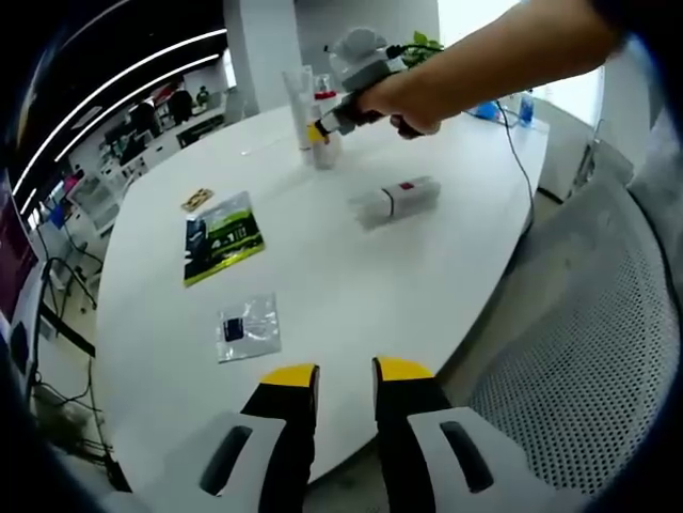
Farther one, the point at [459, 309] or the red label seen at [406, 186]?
The red label seen at [406, 186].

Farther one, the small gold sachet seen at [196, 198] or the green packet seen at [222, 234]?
The small gold sachet.

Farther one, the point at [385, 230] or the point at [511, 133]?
The point at [511, 133].

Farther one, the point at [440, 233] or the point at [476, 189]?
The point at [476, 189].

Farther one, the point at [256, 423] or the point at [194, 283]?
The point at [194, 283].

